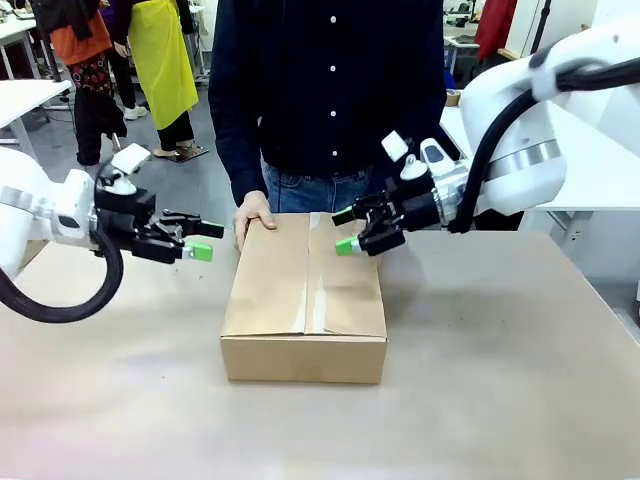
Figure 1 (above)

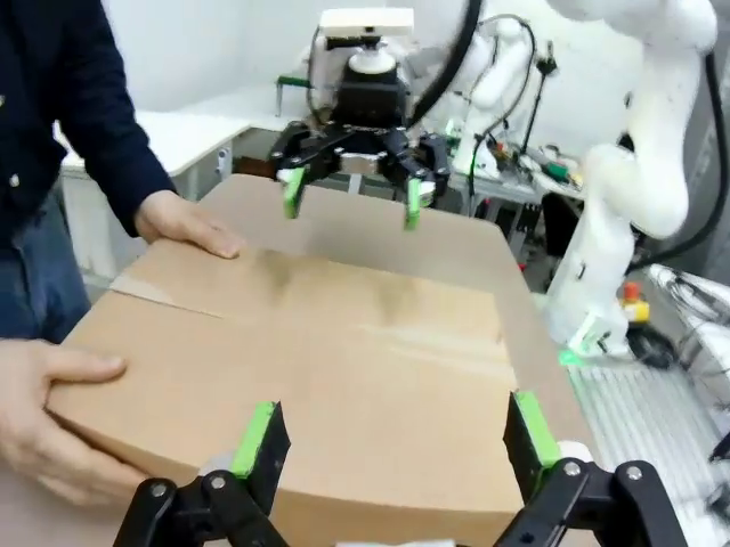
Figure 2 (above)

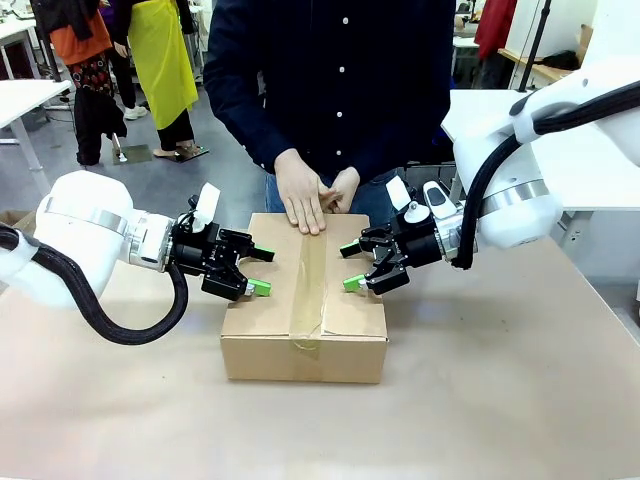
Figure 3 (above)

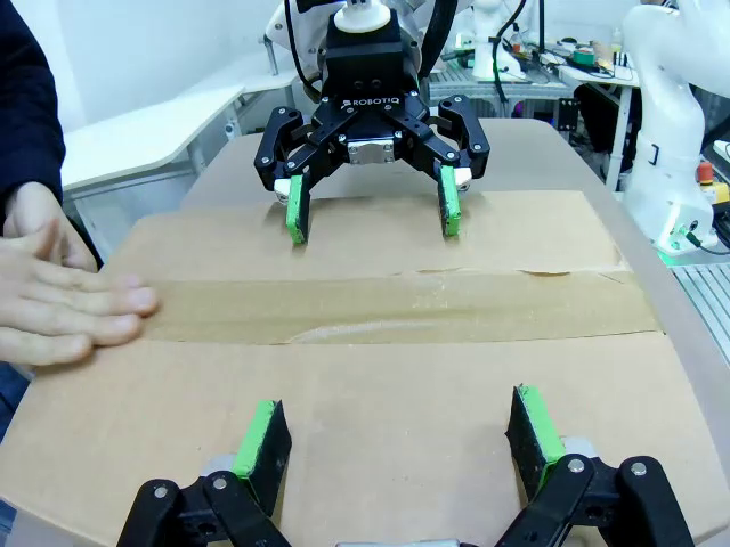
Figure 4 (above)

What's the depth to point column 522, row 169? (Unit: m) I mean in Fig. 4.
0.517 metres
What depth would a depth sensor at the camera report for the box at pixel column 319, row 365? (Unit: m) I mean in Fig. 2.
0.290 metres
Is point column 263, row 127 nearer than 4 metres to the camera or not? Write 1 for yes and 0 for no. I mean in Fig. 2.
1
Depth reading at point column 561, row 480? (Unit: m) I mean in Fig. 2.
0.083 metres
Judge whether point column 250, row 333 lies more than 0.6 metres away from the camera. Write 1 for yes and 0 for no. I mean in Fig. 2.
0
